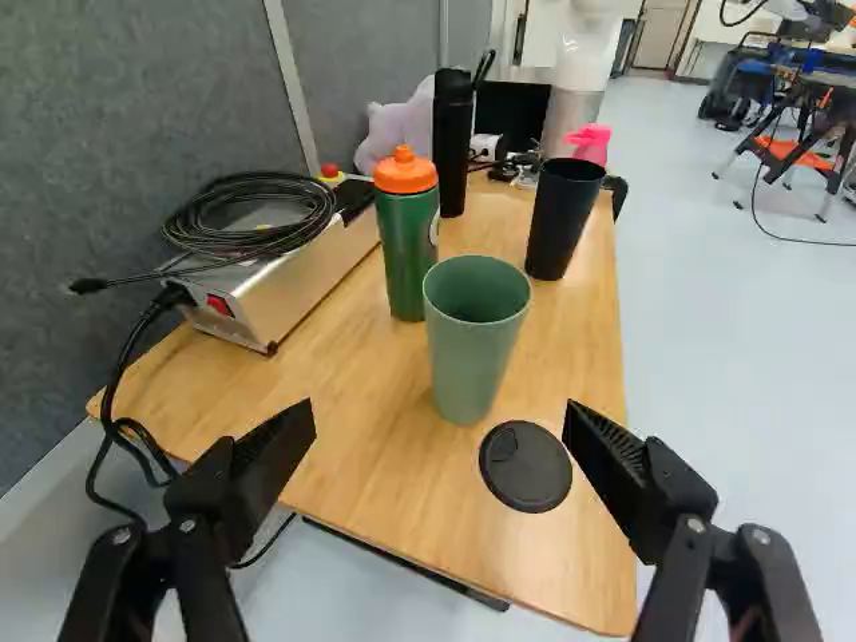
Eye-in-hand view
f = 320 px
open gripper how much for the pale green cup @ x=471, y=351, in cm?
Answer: 6.9 cm.
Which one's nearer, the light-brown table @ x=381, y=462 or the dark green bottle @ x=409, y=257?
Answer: The light-brown table.
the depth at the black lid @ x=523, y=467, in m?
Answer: 0.317 m.
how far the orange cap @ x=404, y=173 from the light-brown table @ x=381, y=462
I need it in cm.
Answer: 29.2 cm.
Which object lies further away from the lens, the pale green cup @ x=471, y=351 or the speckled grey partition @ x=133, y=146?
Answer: The speckled grey partition.
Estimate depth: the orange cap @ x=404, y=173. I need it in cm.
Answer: 32.2 cm.
